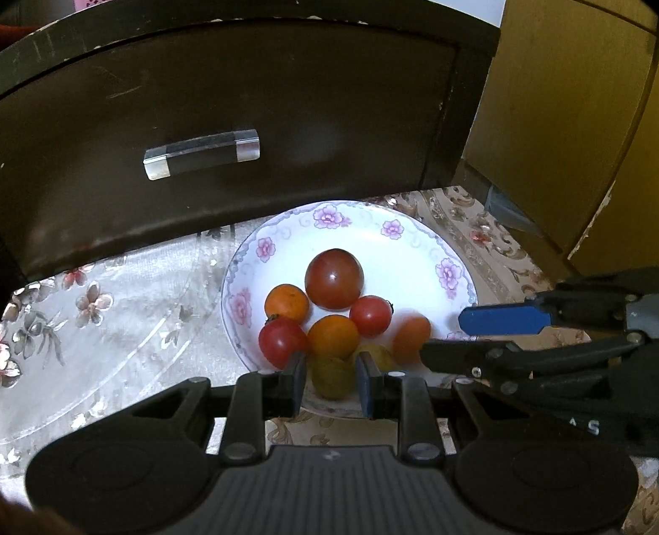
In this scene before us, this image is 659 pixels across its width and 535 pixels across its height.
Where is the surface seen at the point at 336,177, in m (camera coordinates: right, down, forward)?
(0.007, -0.086, 0.291)

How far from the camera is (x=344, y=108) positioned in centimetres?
24.1

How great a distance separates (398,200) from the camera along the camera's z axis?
32.0 cm

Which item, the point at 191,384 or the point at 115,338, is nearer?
the point at 191,384

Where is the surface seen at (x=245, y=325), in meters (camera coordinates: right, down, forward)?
(-0.055, 0.038, 0.197)

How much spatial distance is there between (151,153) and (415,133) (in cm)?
23.8

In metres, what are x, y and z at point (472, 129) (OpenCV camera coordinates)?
(0.418, -0.409, 0.790)

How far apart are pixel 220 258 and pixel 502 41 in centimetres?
87.3

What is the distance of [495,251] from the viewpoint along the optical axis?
0.966 ft

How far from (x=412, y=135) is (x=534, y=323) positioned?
0.713 ft

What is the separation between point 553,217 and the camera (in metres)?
0.605

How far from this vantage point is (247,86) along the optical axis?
19.9 cm

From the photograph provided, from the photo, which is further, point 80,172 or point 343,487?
point 80,172

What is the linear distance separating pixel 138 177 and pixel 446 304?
26.4 cm

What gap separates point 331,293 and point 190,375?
11.3 cm

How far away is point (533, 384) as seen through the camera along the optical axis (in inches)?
3.41

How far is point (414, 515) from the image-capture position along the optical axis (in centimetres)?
3.9

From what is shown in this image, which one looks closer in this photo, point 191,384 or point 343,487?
point 343,487

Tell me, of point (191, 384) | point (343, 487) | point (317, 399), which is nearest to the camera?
point (343, 487)

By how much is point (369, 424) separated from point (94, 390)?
20.0 cm

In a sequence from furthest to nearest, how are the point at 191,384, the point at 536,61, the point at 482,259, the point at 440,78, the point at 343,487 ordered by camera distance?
the point at 536,61 > the point at 482,259 > the point at 440,78 > the point at 191,384 > the point at 343,487

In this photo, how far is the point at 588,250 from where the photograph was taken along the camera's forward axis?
0.521 m

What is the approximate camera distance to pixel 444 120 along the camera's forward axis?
0.278 m
